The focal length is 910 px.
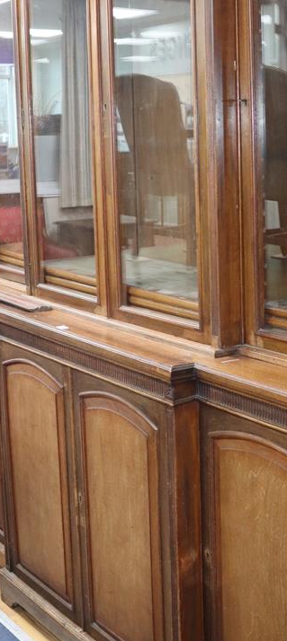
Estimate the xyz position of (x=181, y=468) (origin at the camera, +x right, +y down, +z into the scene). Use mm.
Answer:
(84, 327, 2047)

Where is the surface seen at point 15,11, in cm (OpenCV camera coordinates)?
(-38, -91, 264)

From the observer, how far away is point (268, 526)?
190 centimetres

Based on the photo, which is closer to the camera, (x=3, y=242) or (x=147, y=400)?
(x=147, y=400)

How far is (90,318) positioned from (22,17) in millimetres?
914

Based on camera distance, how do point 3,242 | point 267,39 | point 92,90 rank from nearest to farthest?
point 267,39 → point 92,90 → point 3,242

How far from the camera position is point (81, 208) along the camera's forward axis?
2497 mm

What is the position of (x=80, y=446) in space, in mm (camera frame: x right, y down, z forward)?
(-165, 331, 2423)

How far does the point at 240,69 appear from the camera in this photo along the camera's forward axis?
1.93 metres

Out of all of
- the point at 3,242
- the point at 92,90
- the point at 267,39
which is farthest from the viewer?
the point at 3,242

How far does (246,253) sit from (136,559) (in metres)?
0.81

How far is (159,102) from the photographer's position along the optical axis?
2.14 m

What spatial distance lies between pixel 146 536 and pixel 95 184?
2.94 feet

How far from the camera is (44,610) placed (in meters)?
2.71

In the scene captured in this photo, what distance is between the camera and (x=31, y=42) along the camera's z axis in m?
2.61

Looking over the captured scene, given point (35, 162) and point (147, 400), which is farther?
point (35, 162)

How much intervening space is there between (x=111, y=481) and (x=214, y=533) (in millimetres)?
352

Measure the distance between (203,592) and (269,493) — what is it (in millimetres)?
383

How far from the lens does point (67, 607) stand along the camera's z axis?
103 inches

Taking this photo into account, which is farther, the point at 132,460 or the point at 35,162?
the point at 35,162

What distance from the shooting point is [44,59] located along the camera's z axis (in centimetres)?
257

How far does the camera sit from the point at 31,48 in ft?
8.59

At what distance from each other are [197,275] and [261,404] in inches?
14.7
